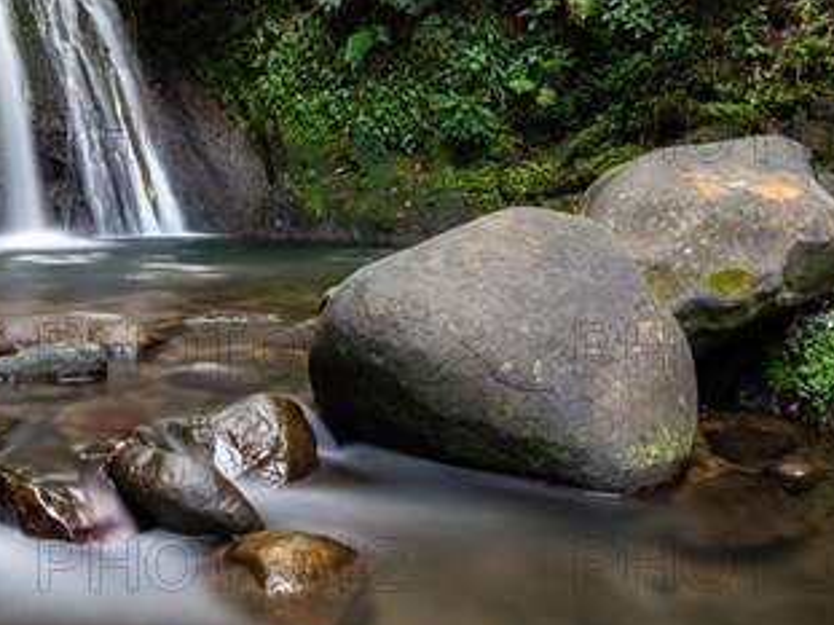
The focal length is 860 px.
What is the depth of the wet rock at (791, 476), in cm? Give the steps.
Edge pixels: (765, 468), (824, 479)
Actual size ≈ 20.8 cm
Size in pixels = √((824 − 765)² + (479 − 468)²) = 60 px
Depth = focal length × actual size ÷ size in pixels = 860 × 20.8 ÷ 60 = 298.1 cm
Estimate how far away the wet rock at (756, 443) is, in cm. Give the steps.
Edge pixels: (701, 432), (795, 452)
Actual size ≈ 36.7 cm
Size in pixels = √((795 − 701)² + (452 − 432)²) = 96 px
Depth = focal length × actual size ÷ size in pixels = 860 × 36.7 ÷ 96 = 328.8 cm
